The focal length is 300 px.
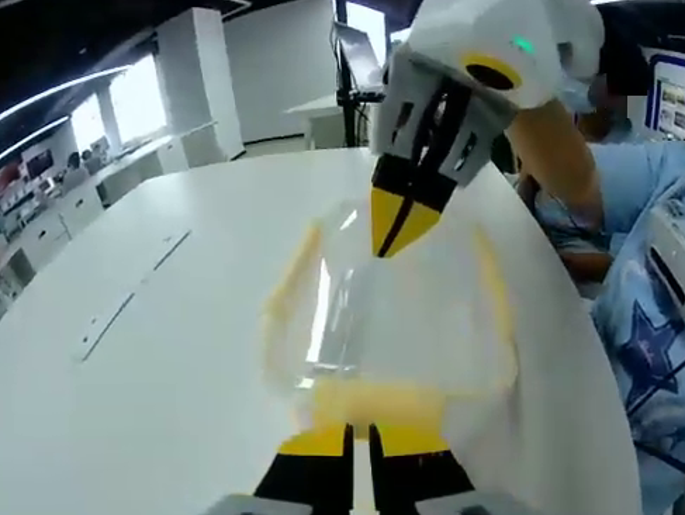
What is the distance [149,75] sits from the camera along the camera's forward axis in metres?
3.528

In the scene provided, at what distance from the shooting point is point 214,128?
3.638 meters

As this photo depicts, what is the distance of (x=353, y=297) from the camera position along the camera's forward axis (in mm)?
290

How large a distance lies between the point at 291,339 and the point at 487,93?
24.3 cm

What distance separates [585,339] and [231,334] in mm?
344

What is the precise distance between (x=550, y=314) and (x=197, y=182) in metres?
0.853

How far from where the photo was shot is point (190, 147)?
12.481ft

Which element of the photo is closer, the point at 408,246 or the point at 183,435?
the point at 183,435

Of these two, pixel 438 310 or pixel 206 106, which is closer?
pixel 438 310

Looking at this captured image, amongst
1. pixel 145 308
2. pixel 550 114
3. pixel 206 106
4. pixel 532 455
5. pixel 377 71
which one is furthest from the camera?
pixel 206 106

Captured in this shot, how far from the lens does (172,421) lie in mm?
190

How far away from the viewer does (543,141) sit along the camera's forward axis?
0.784 feet

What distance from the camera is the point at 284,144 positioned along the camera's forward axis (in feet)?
14.384

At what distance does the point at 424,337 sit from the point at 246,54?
519.0 centimetres

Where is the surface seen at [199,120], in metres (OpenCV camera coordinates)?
(-2.074, -2.021, 3.619)

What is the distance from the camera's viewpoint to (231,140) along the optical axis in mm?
4081

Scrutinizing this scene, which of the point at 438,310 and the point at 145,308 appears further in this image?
the point at 145,308

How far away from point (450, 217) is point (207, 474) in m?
0.414

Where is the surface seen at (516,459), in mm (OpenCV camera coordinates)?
(115, 131, 137)

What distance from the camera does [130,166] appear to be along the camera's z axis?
2.517m

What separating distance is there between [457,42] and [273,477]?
0.552 feet

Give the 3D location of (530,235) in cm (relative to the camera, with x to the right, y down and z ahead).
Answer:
(25.7, -3.6, 34.9)

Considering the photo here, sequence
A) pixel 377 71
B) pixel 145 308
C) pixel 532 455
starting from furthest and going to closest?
pixel 377 71 > pixel 145 308 > pixel 532 455
